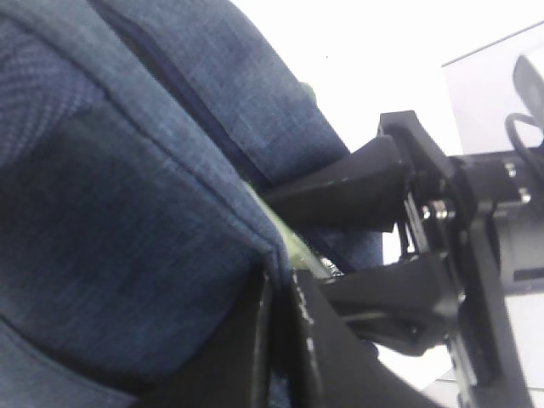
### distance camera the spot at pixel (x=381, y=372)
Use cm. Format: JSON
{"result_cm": 7.0}

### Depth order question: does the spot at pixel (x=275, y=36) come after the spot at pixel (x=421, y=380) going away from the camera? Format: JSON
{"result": false}

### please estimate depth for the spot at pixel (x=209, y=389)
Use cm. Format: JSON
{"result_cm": 6.5}

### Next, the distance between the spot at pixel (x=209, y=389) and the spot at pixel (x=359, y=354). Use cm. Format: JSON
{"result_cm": 2.8}

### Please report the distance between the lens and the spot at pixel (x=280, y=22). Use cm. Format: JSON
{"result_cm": 45.4}

